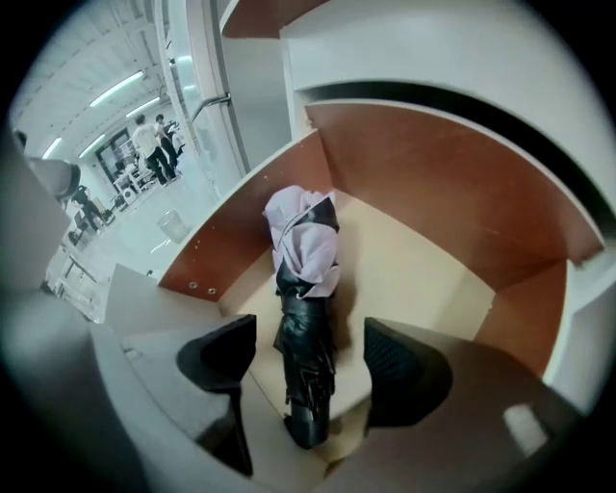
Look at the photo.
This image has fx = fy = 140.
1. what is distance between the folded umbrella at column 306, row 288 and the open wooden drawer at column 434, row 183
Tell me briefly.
Around 5.4 inches.
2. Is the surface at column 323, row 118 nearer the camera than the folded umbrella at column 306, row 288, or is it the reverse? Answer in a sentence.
That's the folded umbrella at column 306, row 288.
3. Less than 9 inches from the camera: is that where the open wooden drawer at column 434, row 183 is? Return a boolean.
true
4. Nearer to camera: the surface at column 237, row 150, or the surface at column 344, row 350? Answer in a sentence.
The surface at column 344, row 350 is closer to the camera.
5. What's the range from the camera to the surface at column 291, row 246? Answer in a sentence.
I'd say 4.2 inches.
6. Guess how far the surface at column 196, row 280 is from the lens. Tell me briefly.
Maybe 6.0 inches.
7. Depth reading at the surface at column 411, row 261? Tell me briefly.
Approximately 5.8 inches.
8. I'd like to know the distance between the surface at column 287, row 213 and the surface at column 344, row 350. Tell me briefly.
Roughly 5.8 inches in a straight line.
